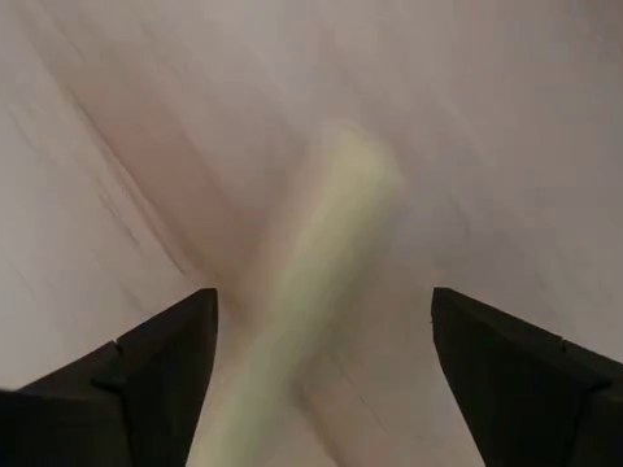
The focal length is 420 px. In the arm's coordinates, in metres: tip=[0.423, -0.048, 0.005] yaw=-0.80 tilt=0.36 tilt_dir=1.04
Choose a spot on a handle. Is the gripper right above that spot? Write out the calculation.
Handle: pixel (309, 286)
Spot straight below the gripper: (328, 304)
Error right in the image ≈ -0.005 m
Error up in the image ≈ 0.005 m
Image right, in the arm's axes = (cos(yaw), sin(yaw)) = (cos(-0.80), sin(-0.80)) = (0.697, -0.717)
Image up, in the arm's axes = (-sin(yaw), cos(yaw)) = (0.717, 0.697)
Move = error right × image right + error up × image up = -0.005 × (0.697, -0.717) + 0.005 × (0.717, 0.697) = (0.000, 0.007) m
New position = tip + move = (0.423, -0.048) + (0.000, 0.007) = (0.423, -0.041) m
Distance to move = √(0.000² + 0.007²) = 0.007 m
Lined up (within 0.02 m)? 0.007 < 0.02, so yes
